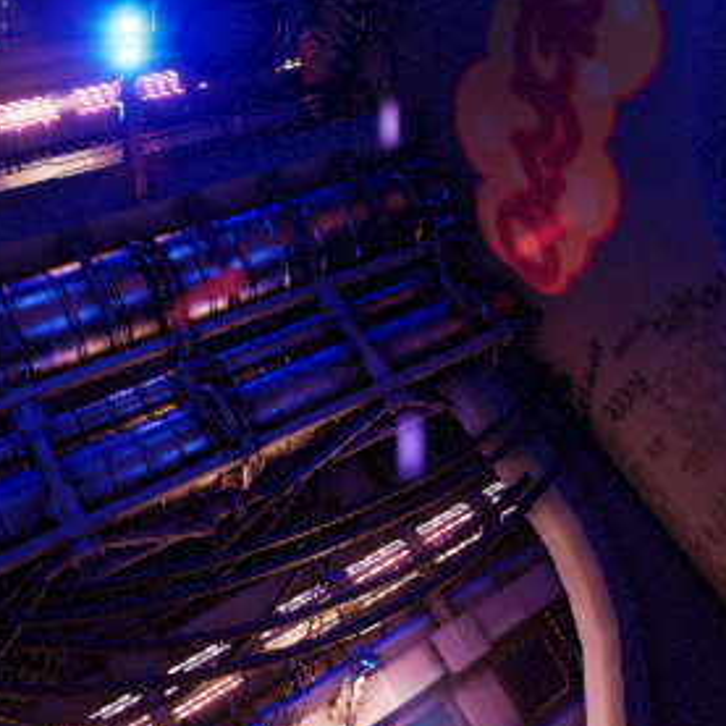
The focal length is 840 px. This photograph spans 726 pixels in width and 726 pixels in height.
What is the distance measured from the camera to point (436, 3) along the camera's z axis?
14.2 meters

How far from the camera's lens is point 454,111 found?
1492cm

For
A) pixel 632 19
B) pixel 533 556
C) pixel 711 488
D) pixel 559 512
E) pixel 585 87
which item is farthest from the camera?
pixel 533 556

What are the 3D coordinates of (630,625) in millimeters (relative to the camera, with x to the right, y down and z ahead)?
(4091, 3891, 13156)

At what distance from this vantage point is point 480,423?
15.0 m

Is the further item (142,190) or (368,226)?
(368,226)

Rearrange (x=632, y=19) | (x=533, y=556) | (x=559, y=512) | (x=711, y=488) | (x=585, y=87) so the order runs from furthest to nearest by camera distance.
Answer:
(x=533, y=556) > (x=559, y=512) > (x=711, y=488) > (x=585, y=87) > (x=632, y=19)

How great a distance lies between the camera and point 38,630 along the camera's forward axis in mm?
15464

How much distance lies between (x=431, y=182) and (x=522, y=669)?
9438mm

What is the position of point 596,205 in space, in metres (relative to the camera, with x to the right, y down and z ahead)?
(3.69, -2.52, 12.83)

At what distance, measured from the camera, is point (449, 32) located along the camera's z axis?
14191 millimetres

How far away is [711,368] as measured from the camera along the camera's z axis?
1216 cm

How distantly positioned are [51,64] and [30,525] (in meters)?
17.8

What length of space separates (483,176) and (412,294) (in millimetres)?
2635

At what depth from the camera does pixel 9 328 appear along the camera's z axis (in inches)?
487

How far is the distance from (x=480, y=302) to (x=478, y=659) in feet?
21.1

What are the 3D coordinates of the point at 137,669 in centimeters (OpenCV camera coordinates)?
(-365, 490, 1463)

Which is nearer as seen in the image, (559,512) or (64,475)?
(64,475)

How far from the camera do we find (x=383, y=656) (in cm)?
1589

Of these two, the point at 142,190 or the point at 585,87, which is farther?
the point at 142,190

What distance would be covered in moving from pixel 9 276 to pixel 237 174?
3.99 m

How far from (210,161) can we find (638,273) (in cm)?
740

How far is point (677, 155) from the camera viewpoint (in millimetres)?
11155
